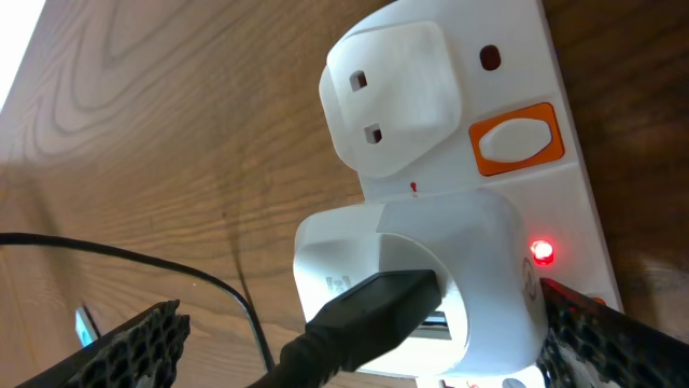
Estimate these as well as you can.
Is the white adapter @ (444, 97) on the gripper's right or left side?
Right
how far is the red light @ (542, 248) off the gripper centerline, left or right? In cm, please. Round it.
Right 5 centimeters
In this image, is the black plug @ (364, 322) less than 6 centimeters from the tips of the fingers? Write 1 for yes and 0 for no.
1
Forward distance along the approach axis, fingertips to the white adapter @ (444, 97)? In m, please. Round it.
0.03 meters
